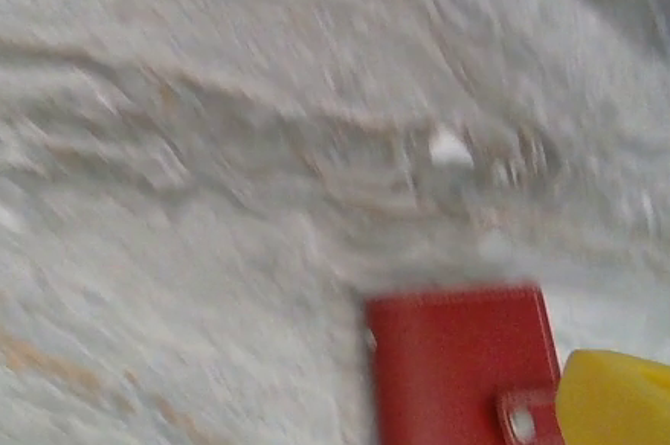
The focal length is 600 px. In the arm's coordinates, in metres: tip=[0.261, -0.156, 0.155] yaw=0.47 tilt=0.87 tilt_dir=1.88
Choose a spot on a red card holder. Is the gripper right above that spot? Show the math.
Red card holder: pixel (466, 368)
Going straight down, the gripper lands at: (186, 402)
Offset right in the image ~ 0.105 m
Offset up in the image ~ 0.013 m
Image right, in the arm's axes = (cos(yaw), sin(yaw)) = (cos(0.47), sin(0.47)) = (0.892, 0.453)
Image up, in the arm's axes = (-sin(yaw), cos(yaw)) = (-0.453, 0.892)
Move = offset right * image right + offset up * image up = 0.105 * (0.892, 0.453) + 0.013 * (-0.453, 0.892) = (0.088, 0.059) m
Goal = tip + move = (0.261, -0.156) + (0.088, 0.059) = (0.349, -0.097) m
Distance to move = sqrt(0.088**2 + 0.059**2) = 0.106 m
Lined up (within 0.02 m)? 0.106 >= 0.02, so no
